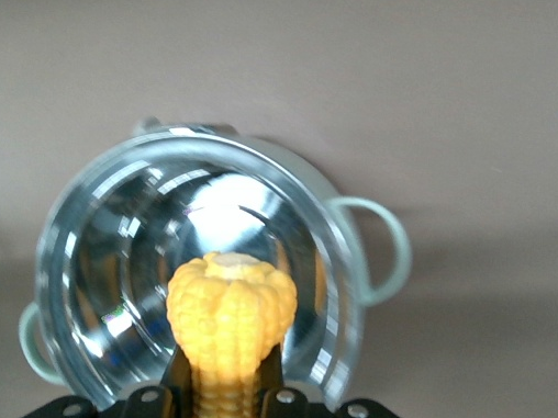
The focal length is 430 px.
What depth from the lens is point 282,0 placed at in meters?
0.393

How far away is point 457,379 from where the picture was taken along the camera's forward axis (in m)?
0.396

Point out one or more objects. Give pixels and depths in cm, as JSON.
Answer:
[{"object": "corn", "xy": [231, 304], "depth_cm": 13.7}]

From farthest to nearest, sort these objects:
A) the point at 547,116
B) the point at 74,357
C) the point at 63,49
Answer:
the point at 63,49
the point at 547,116
the point at 74,357

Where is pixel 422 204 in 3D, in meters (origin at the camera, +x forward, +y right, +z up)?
(0.387, 0.128, 0.004)

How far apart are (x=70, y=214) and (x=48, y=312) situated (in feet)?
0.242

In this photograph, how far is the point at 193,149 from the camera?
271 mm

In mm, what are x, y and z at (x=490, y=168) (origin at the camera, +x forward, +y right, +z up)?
(374, 182, 35)

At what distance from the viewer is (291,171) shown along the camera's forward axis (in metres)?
0.264

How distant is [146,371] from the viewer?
1.112 feet

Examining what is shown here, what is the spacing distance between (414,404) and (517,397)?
8.9cm

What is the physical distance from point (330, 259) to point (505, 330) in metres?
0.215

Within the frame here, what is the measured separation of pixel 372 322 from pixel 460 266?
95mm

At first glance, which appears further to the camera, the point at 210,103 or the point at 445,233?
the point at 210,103

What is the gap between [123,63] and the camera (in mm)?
427

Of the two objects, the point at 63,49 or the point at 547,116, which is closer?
the point at 547,116

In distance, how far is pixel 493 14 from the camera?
36.2 centimetres

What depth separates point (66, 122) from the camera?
44.5 centimetres
